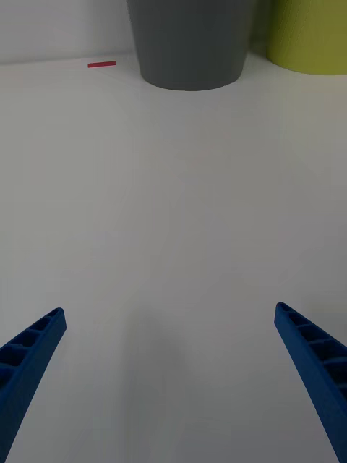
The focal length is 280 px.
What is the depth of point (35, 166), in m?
0.280
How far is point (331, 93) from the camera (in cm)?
36.7
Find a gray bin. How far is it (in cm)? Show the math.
Position in the image: (169, 44)
Endpoints: (136, 45), (247, 45)
Span in the image = 247 - 136 = 111 px
Real span: about 14.8 cm
Distance = focal length * real span / span in the image = 280 * 14.8 / 111 = 37.3 cm
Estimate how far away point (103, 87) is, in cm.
40.1
